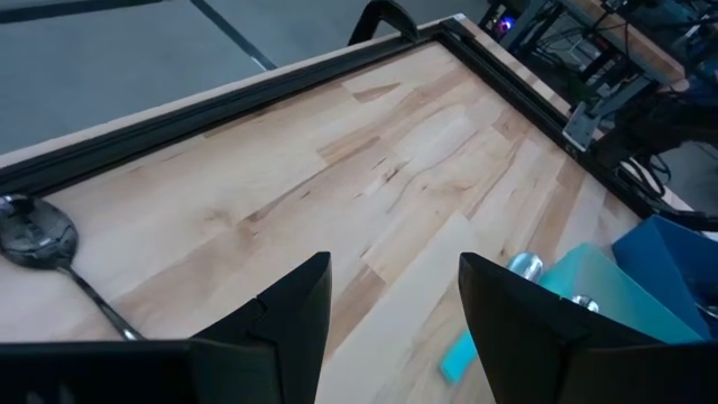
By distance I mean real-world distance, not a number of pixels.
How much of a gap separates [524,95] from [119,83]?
1.406 metres

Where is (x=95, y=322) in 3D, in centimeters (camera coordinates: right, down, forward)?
(-16.9, 7.4, 22.8)

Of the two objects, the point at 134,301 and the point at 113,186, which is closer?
the point at 134,301

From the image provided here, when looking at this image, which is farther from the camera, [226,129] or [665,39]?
[665,39]

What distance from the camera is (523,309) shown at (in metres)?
0.071

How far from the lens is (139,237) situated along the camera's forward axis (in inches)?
10.53

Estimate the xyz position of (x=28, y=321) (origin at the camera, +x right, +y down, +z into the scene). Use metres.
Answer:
(-0.199, 0.069, 0.215)

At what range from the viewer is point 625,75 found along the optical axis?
2.621 meters

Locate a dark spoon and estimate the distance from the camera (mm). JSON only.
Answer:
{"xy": [40, 238], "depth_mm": 225}

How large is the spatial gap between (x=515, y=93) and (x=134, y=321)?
25.65 inches

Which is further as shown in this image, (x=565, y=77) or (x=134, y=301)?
(x=565, y=77)

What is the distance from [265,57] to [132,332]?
1.754 m

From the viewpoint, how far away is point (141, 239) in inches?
10.52

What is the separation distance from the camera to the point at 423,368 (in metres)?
0.302

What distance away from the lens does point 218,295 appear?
0.268 metres

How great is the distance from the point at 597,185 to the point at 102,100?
4.981 feet

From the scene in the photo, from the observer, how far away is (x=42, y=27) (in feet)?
4.392

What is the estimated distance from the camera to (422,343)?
0.315 meters
